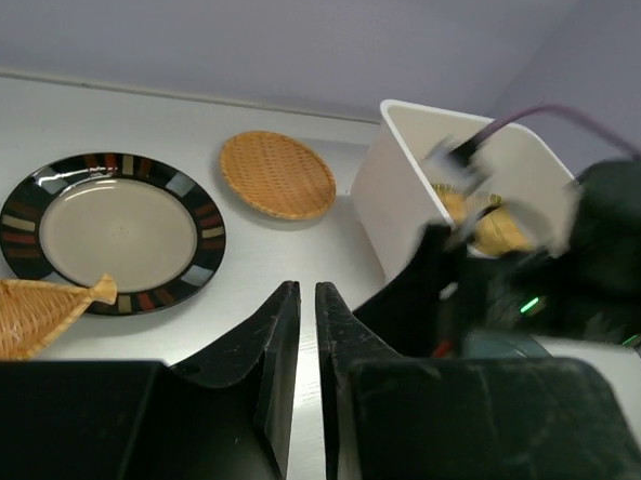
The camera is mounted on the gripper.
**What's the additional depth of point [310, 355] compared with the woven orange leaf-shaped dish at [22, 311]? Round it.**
By about 11 centimeters.

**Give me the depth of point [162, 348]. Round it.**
Its depth is about 41 centimeters.

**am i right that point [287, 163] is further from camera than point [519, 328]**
Yep.

